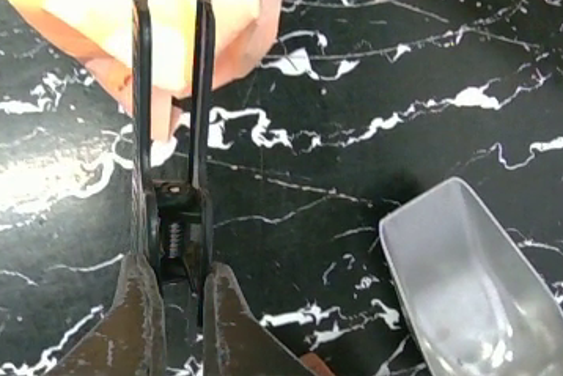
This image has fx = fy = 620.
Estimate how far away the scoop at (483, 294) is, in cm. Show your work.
True span ≈ 7.4 cm
Edge pixels: (414, 335), (532, 266)
Span in pixels = √((532 − 414)² + (335 − 266)²) = 137 px
Depth = focal length × true span ÷ span in pixels = 620 × 7.4 ÷ 137 = 33.5 cm
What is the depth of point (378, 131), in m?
0.355
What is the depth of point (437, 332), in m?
0.366
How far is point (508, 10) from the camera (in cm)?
35.5
